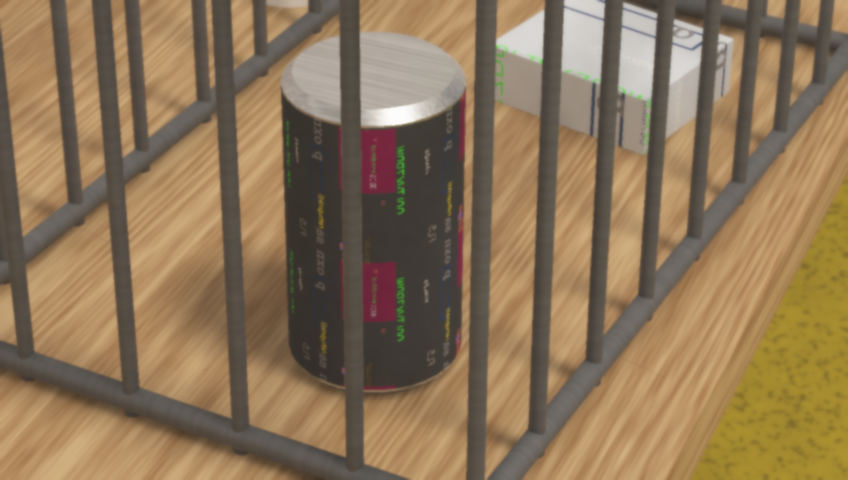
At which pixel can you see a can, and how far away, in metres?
[394,210], 0.815 metres

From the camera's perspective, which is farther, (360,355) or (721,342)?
(721,342)

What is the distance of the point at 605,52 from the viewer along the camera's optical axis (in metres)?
0.791

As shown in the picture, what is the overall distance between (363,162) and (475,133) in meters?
0.101

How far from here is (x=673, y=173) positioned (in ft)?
3.277

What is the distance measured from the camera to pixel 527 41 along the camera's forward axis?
1.039 meters

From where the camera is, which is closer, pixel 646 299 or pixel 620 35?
pixel 620 35

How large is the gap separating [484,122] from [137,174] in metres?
0.316

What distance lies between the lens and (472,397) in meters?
0.763

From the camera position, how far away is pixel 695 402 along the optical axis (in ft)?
2.821

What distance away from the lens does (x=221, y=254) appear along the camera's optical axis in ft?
3.092

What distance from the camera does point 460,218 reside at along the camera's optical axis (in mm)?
844

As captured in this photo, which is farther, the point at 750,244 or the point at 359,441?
the point at 750,244

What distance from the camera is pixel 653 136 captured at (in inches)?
33.82

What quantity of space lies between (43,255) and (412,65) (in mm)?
203

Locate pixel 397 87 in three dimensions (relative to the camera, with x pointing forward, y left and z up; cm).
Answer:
(81.0, 0.9, 5.3)

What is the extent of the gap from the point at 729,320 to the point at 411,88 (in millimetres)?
178

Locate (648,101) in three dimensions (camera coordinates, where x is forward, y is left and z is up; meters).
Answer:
(0.997, -0.097, 0.060)
